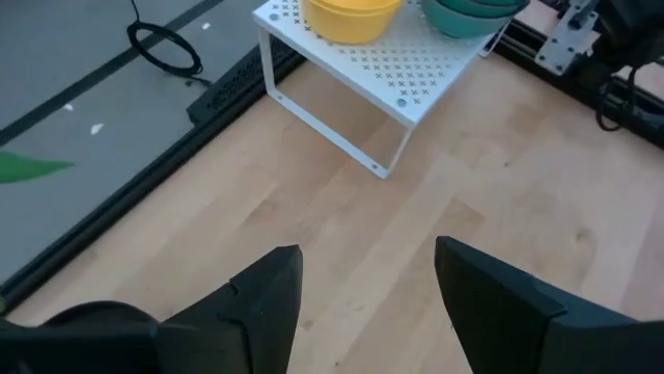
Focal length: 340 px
From where the picture was taken, the spot at pixel (580, 211) is about 46 centimeters away.
From where the picture was taken, the spot at pixel (605, 140) is about 51 centimeters away.
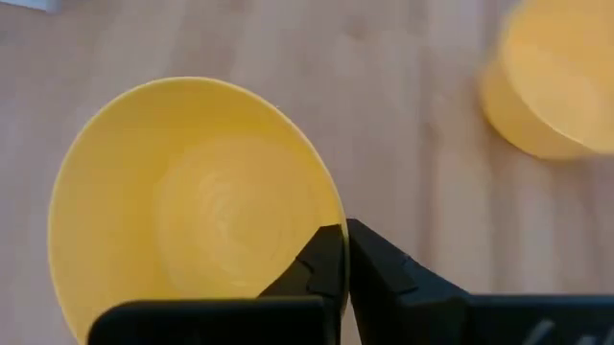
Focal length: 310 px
From where the picture was taken, the spot at pixel (334, 275) is about 7 centimeters away.
From where the picture was taken, the spot at pixel (258, 92) is about 22 centimeters away.
